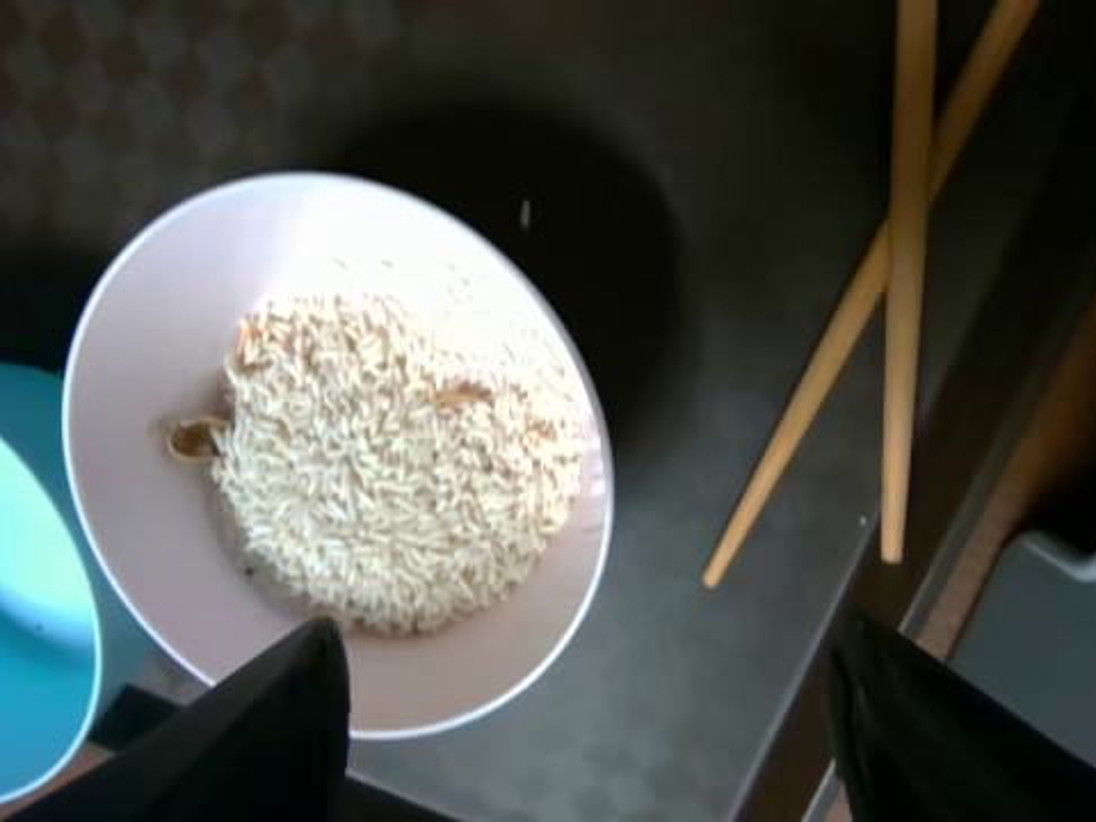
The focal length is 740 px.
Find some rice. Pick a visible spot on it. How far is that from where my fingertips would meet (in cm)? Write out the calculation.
Where the fingertips would meet: at (573, 679), depth: about 9.5 cm
Rice: at (403, 441), depth: about 18.2 cm
Ahead = object depth - fingertip depth = 18.2 - 9.5 = 8.7 cm
Right of the fingertips: about -4.2 cm
Down from the fingertips: about -2.6 cm
Distance = sqrt(ahead^2 + right^2 + down^2) = sqrt(8.7^2 + (-4.2)^2 + (-2.6)^2) = 10.0 cm
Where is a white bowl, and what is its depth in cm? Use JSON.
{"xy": [250, 240], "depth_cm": 15.7}
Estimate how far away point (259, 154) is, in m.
0.18
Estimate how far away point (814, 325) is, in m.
0.17
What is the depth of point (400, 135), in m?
0.18
